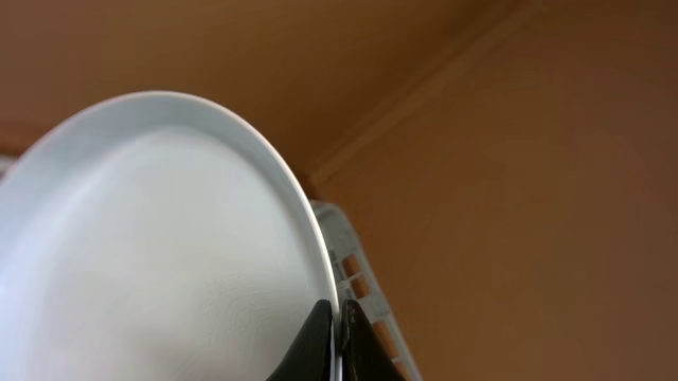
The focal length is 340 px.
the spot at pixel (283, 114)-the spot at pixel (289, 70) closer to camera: the spot at pixel (289, 70)
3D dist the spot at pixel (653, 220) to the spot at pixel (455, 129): 25.2 cm
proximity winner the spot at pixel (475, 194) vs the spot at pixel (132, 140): the spot at pixel (132, 140)
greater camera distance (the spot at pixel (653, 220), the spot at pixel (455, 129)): the spot at pixel (455, 129)
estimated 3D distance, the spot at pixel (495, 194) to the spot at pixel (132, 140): 44.8 cm
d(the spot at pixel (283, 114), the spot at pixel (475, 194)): 29.1 cm
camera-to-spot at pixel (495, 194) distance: 47.2 cm
